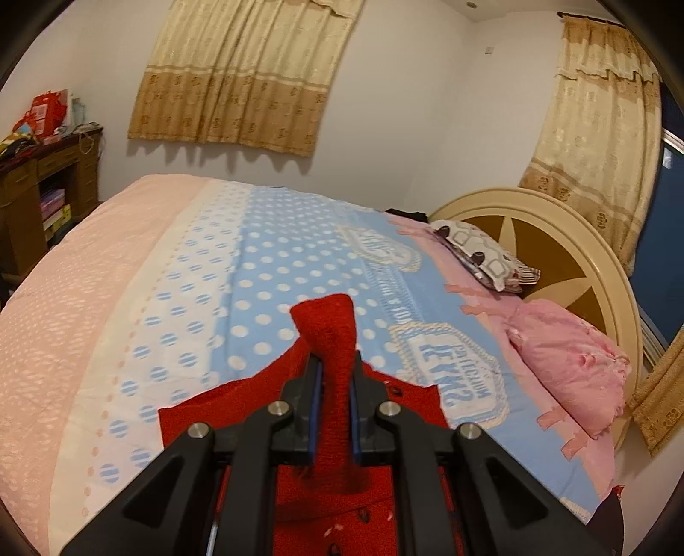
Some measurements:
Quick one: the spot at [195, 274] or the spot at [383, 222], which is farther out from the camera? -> The spot at [383, 222].
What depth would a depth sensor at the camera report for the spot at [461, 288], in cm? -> Roughly 91 cm.
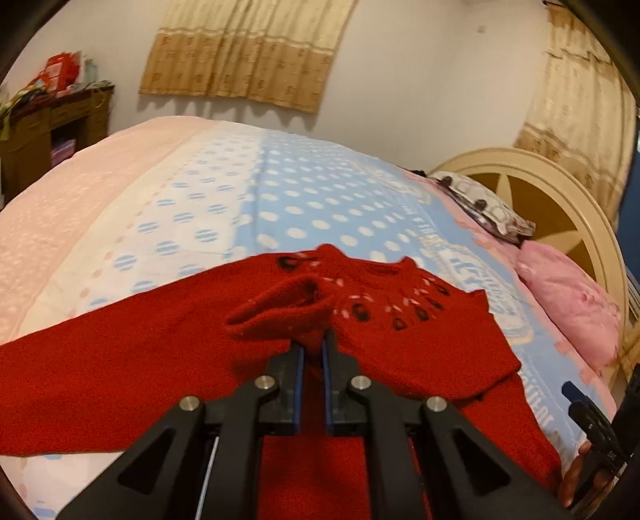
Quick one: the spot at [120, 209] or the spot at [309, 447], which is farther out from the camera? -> The spot at [120, 209].
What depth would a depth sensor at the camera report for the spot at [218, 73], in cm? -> Roughly 127 cm.
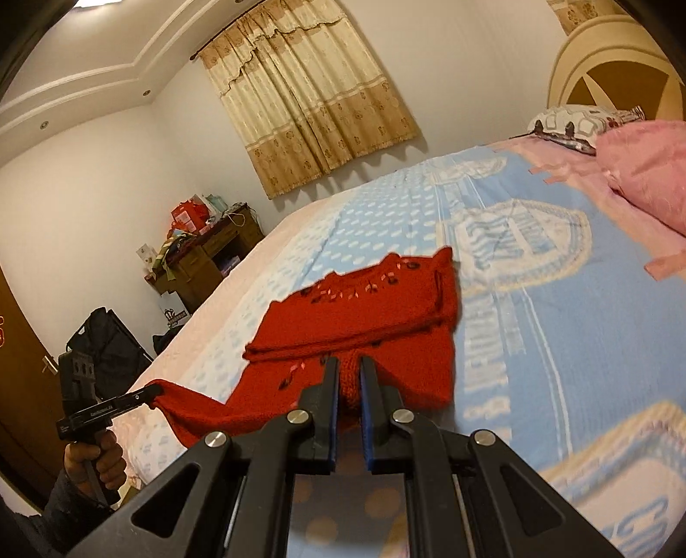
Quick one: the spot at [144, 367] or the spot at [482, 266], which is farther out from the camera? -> The spot at [144, 367].
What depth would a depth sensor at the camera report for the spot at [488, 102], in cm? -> Roughly 156 cm.
